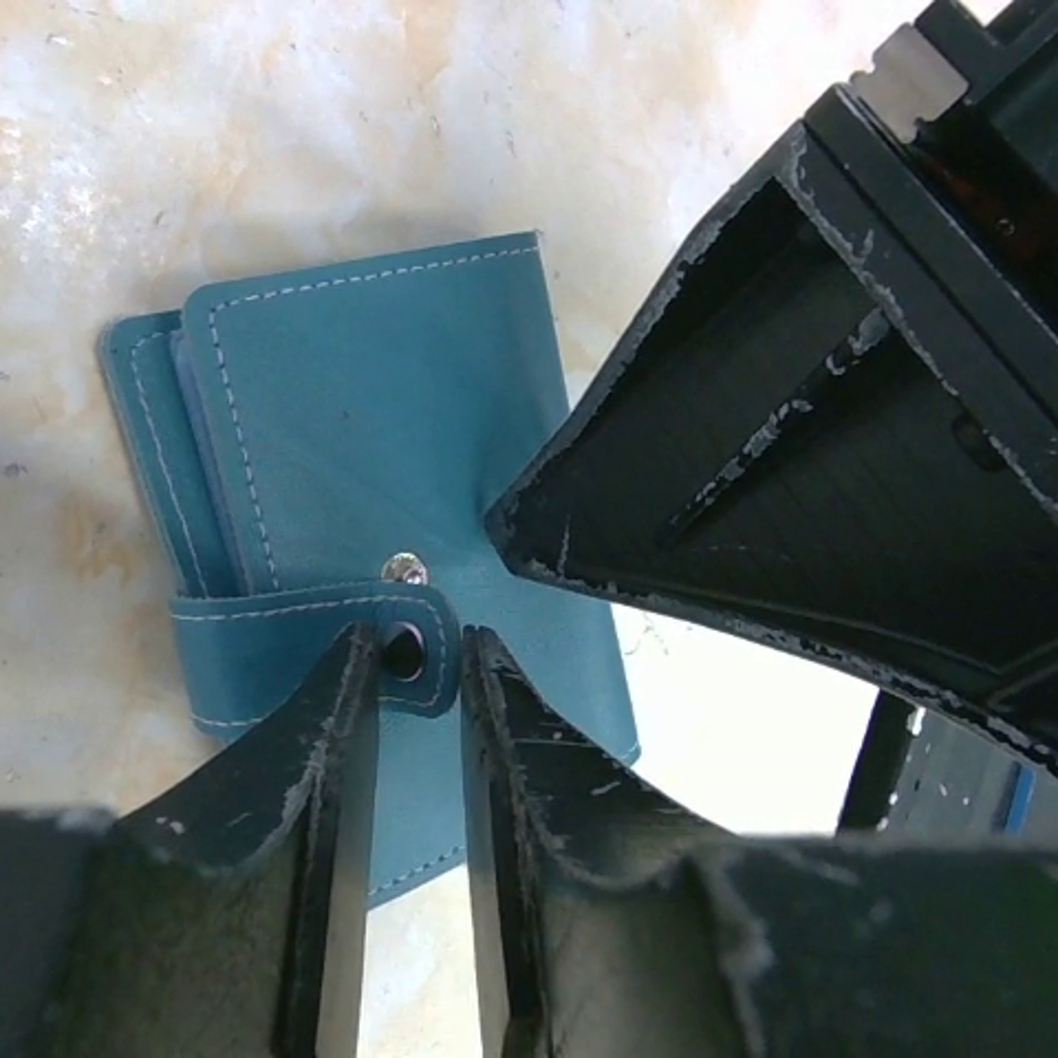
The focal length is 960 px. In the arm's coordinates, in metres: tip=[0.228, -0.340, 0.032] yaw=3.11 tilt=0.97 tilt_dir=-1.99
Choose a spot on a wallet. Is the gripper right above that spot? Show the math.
Wallet: at (340, 397)
Where the gripper would land: (351, 636)
Gap right in the picture ≈ -0.009 m
Gap up in the picture ≈ 0.040 m
Picture right, in the arm's axes = (cos(yaw), sin(yaw)) = (cos(3.11), sin(3.11)) = (-1.000, 0.032)
Picture up, in the arm's axes = (-sin(yaw), cos(yaw)) = (-0.032, -1.000)
Move = gap right × picture right + gap up × picture up = -0.009 × (-1.000, 0.032) + 0.040 × (-0.032, -1.000) = (0.008, -0.040) m
New position = tip + move = (0.228, -0.340) + (0.008, -0.040) = (0.236, -0.380) m
Length of the move = √(0.008² + (-0.040)²) = 0.041 m
Lined up (within 0.02 m)? 0.041 ≥ 0.02, so no
